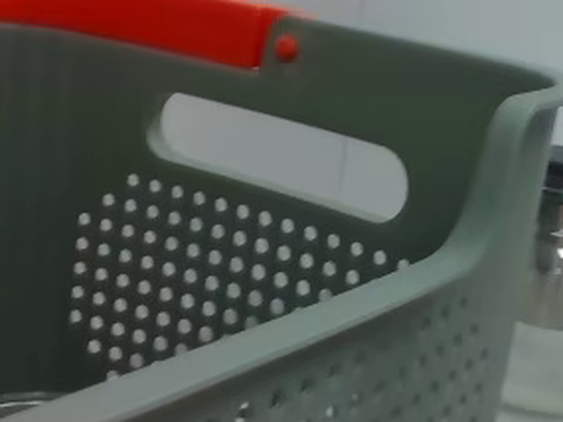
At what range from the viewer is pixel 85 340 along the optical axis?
48.4 centimetres

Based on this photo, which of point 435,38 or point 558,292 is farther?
point 435,38

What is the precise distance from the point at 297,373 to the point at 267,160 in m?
0.401

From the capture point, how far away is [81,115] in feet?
1.532

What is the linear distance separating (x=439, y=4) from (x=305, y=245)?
1.093ft

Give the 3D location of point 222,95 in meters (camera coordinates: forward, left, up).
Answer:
(0.436, 0.021, 0.042)

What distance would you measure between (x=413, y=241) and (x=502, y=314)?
0.069 meters

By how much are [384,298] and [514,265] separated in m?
0.090

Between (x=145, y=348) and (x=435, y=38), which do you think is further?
(x=435, y=38)

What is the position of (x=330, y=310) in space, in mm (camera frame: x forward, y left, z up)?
(242, -10, -20)

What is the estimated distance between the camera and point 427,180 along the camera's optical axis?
389 millimetres

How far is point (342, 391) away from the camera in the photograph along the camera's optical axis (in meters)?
0.258

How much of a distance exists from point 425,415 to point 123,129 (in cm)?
20.3

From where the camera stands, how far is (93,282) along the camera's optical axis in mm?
478

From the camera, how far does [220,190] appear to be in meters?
0.445

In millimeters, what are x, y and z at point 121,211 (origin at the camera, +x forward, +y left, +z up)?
(468, 61, 0)

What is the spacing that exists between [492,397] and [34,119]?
0.219 metres

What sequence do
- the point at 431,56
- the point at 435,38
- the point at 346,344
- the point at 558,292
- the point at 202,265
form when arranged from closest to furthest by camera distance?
1. the point at 346,344
2. the point at 431,56
3. the point at 202,265
4. the point at 558,292
5. the point at 435,38

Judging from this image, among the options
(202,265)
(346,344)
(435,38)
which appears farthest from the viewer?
(435,38)

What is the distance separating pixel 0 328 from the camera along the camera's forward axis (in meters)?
0.488

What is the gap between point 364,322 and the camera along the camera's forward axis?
0.252 m

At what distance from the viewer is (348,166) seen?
27.41 inches
